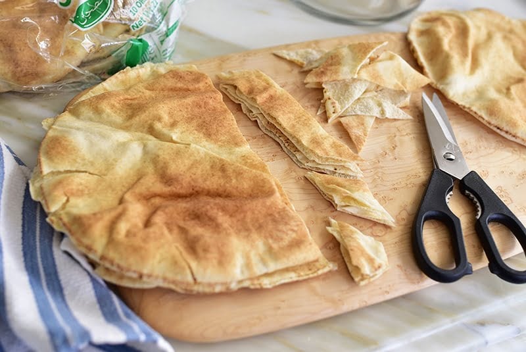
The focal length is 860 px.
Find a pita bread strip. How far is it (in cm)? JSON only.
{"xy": [350, 197], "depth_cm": 67.6}
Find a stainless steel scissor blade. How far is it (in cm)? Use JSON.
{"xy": [443, 139], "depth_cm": 74.1}
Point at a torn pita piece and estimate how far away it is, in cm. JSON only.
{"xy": [169, 189], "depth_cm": 63.6}
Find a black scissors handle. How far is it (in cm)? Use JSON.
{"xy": [449, 220], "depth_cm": 67.0}
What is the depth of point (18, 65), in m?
0.709
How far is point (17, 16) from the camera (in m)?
0.714
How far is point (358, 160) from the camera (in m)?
0.712
